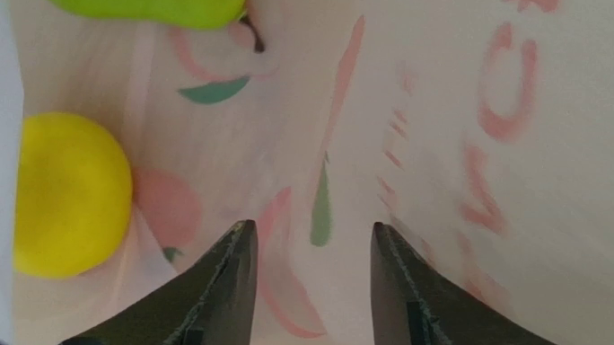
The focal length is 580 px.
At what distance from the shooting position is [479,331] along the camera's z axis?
0.274 feet

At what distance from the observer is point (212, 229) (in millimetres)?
303

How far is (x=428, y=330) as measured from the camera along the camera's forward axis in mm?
86

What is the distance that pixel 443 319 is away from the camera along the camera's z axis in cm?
8.8

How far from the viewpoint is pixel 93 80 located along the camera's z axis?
30.5cm

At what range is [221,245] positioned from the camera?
0.427 feet

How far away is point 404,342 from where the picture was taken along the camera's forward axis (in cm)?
9.8

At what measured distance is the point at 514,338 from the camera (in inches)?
3.17

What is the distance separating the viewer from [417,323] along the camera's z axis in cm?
9.0
